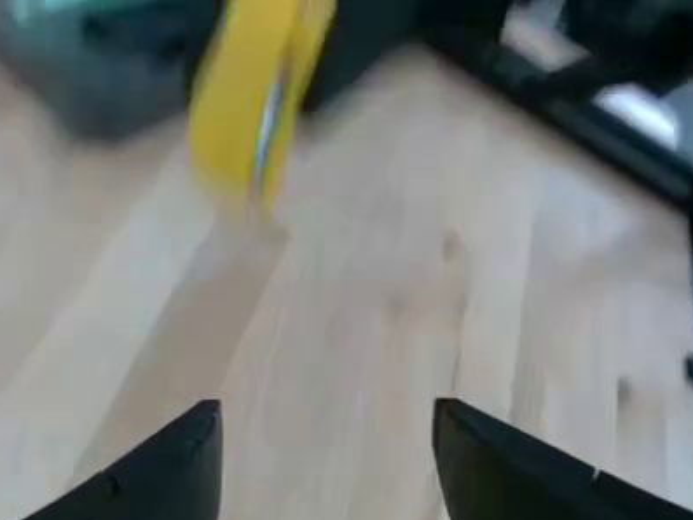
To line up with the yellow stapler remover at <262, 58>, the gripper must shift left.
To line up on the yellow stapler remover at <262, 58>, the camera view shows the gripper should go up.
